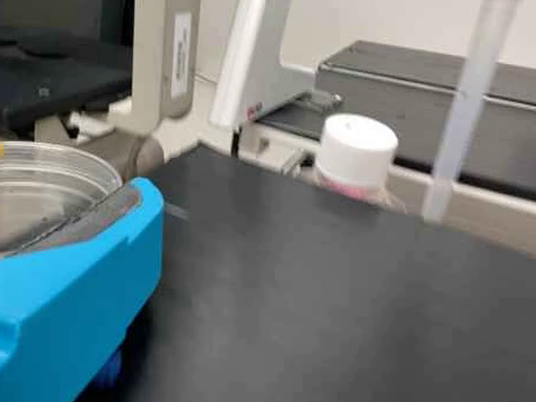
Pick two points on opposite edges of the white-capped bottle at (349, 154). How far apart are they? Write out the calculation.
Real span ≈ 3.8 cm
Endpoints: (318, 147), (391, 164)
Span in pixels = √((391 - 318)² + (164 - 147)²) = 75 px
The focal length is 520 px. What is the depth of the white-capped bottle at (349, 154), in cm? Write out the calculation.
Distance from the camera = focal length · real span / span in pixels = 520 · 3.8 / 75 = 26.3 cm
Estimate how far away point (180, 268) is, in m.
0.195
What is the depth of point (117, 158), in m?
0.390
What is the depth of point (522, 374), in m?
0.160
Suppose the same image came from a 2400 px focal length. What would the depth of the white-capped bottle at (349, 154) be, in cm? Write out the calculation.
Distance from the camera = focal length · real span / span in pixels = 2400 · 3.8 / 75 = 121.6 cm
